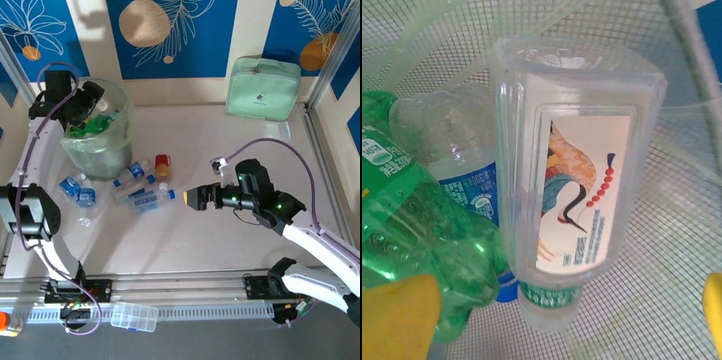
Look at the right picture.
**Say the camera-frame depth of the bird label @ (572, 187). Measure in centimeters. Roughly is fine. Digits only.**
11

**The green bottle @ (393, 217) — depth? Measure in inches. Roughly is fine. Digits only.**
5

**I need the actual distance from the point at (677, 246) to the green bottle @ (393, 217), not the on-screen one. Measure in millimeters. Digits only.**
137

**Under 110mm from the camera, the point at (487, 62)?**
No.

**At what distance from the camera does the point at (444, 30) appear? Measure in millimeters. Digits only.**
140

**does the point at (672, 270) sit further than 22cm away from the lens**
No.

